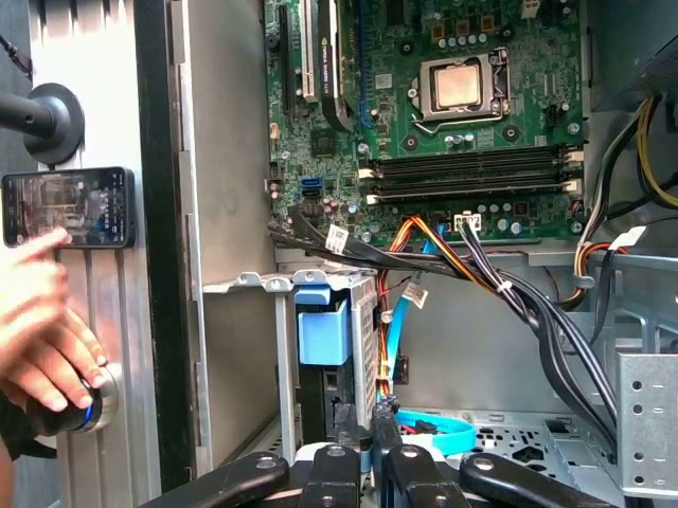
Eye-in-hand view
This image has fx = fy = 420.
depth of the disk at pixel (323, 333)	20.9 cm
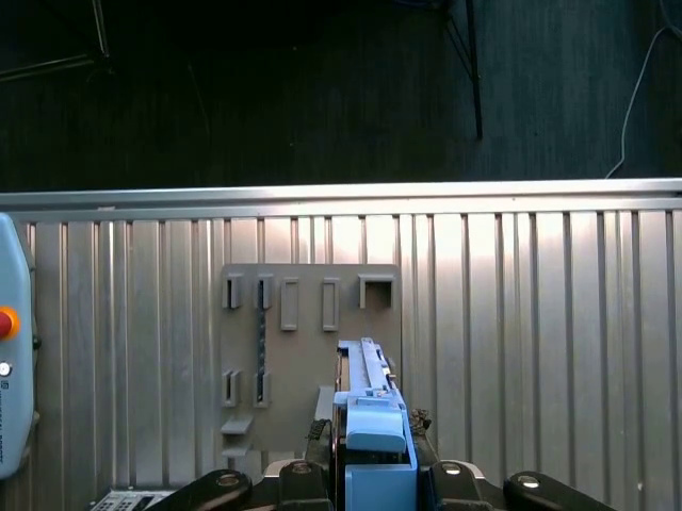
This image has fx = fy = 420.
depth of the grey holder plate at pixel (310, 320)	47.9 cm
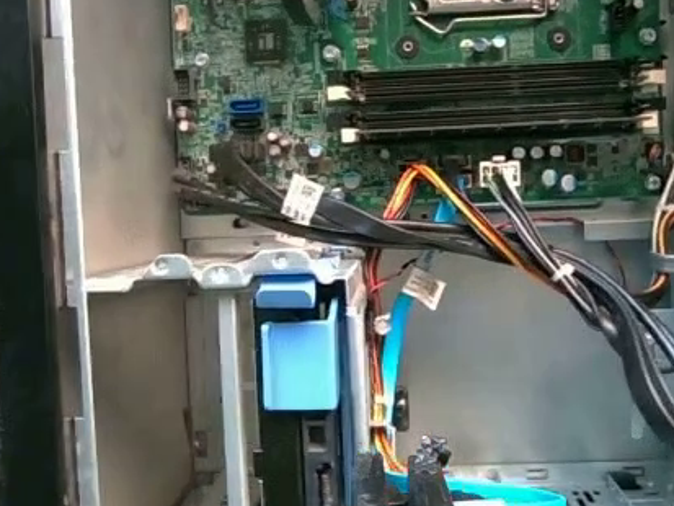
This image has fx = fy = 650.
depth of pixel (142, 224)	29.2 cm
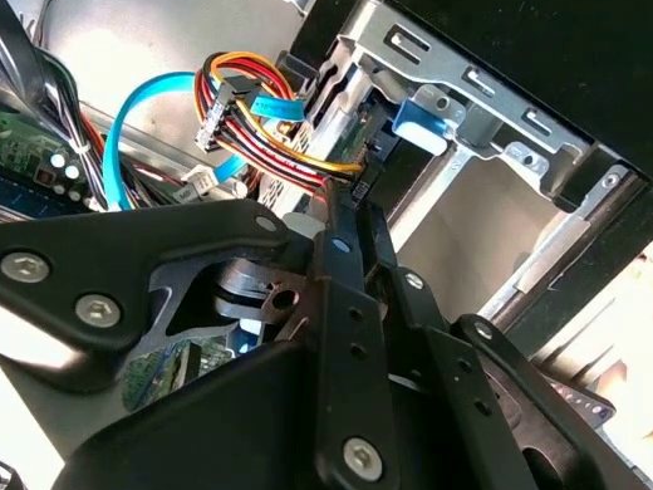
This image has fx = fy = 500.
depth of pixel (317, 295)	9.8 cm
